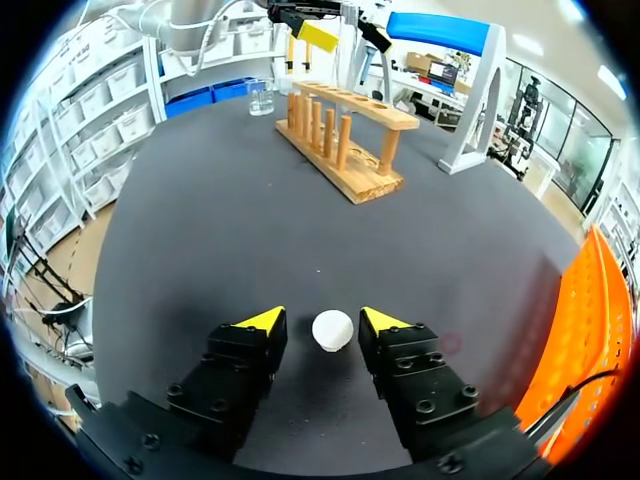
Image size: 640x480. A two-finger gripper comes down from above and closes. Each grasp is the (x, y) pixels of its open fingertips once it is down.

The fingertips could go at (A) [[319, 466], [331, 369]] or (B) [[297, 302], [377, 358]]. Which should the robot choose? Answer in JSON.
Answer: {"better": "B", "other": "misses"}

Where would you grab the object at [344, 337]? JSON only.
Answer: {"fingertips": [[297, 326], [365, 344]]}

